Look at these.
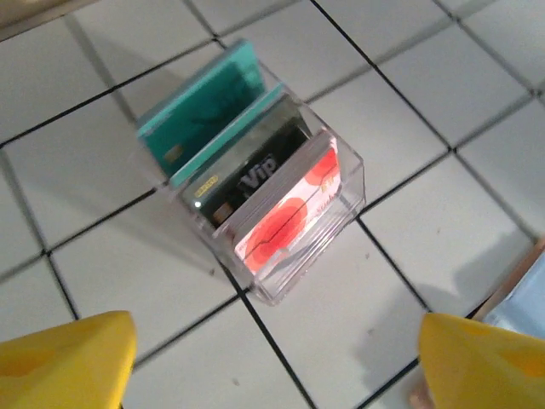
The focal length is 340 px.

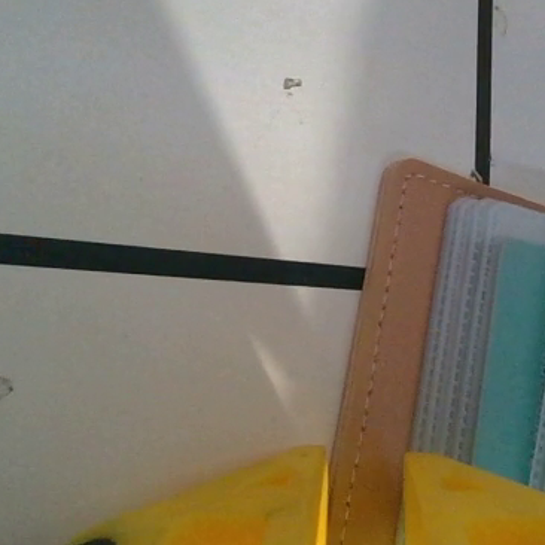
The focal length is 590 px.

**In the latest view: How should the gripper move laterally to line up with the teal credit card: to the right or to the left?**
right

